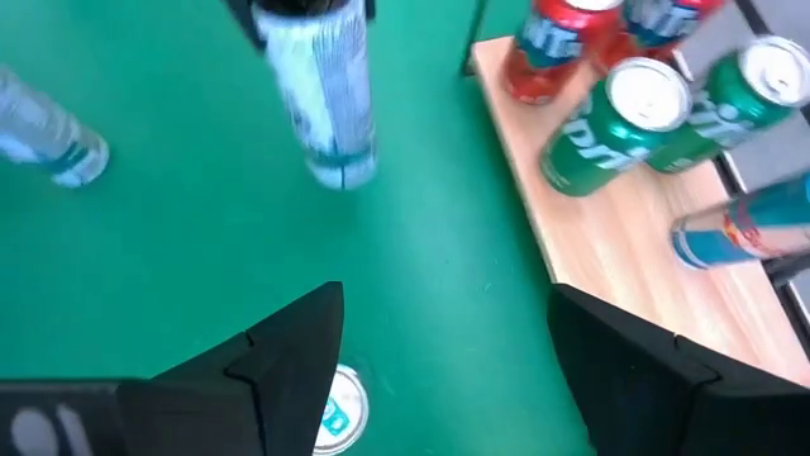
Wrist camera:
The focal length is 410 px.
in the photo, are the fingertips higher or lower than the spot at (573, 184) lower
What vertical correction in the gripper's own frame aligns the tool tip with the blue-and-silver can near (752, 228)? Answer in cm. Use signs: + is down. 4.6
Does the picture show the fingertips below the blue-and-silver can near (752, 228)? yes
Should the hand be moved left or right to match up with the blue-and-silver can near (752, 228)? right
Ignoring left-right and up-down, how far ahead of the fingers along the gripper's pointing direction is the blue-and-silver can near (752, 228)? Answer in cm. 18.0
